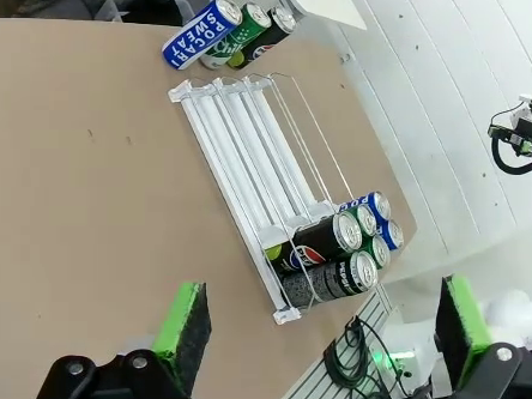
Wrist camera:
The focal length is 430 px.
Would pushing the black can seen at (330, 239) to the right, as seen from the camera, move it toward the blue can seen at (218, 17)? no
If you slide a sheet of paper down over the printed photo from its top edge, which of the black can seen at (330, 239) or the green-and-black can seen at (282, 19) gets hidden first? the green-and-black can
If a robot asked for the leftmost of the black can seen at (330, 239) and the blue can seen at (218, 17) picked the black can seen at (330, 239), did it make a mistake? yes
